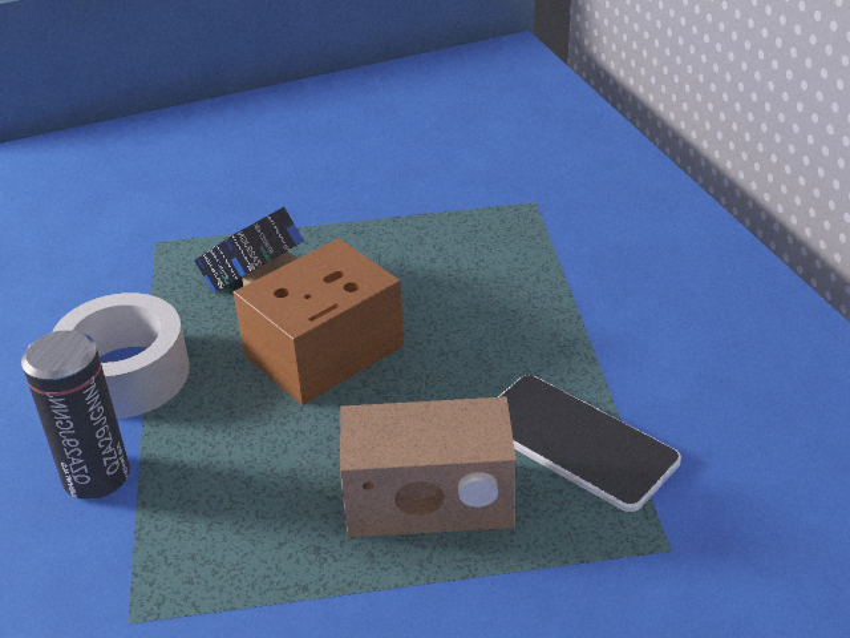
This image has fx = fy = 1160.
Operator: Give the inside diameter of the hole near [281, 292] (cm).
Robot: 1.4 centimetres
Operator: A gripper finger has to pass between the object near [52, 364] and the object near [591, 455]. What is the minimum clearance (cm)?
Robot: 28.0 centimetres
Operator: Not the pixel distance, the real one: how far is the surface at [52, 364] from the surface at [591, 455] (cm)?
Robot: 41.1 centimetres
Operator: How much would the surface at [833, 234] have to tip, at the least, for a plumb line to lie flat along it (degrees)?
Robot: 0 degrees
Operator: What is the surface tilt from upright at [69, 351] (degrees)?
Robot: 90 degrees
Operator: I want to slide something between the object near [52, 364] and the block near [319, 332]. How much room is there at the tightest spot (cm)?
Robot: 14.2 centimetres
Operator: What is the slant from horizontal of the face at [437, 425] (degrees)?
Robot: 0 degrees
